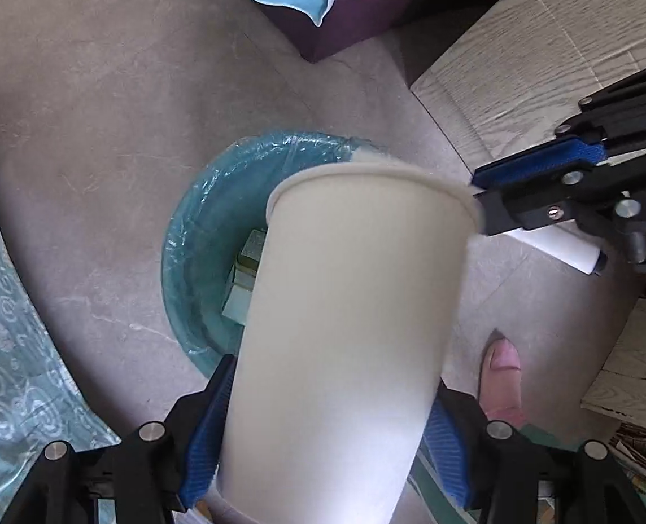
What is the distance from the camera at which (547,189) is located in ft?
0.30

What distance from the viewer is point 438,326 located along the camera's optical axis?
0.07 m

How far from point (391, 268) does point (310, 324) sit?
0.067 ft

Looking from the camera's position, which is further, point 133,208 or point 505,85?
point 133,208

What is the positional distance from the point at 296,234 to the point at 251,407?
0.04 m

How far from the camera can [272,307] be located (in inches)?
3.10

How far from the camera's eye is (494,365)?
1.937ft

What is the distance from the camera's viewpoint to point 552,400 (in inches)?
25.87

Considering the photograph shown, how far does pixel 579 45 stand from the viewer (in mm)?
259

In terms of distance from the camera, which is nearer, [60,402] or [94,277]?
[60,402]

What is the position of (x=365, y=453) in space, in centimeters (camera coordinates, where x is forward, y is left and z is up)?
(6.8, -0.9, -4.2)

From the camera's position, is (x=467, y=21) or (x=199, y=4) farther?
(x=467, y=21)

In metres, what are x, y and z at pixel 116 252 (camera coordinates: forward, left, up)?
(0.477, 0.326, 0.020)

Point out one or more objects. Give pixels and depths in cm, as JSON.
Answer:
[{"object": "wood-grain desk", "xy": [540, 60], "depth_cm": 32.3}, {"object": "teal lined trash bin", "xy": [206, 223], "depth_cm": 31.3}, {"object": "white paper cup", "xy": [353, 336], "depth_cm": 6.9}, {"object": "pink slipper", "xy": [503, 381], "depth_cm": 57.3}]

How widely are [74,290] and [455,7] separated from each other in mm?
962

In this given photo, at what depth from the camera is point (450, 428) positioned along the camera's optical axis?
71 millimetres

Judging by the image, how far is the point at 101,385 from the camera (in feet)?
1.50

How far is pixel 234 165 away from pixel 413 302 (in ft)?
0.78
